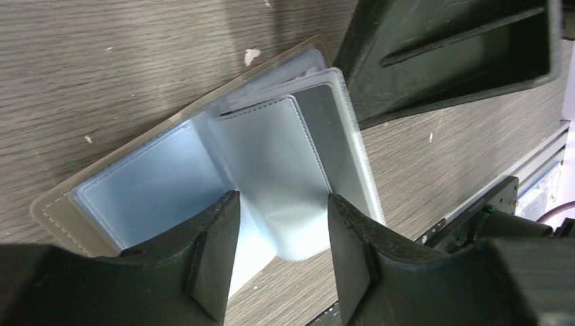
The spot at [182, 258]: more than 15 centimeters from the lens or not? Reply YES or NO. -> NO.
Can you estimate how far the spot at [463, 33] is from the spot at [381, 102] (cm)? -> They're about 3.5 centimeters apart.
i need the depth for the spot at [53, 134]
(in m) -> Close to 0.111 meters.
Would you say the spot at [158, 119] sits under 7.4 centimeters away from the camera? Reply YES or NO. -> NO.
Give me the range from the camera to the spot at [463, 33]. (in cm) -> About 9.9 centimeters.
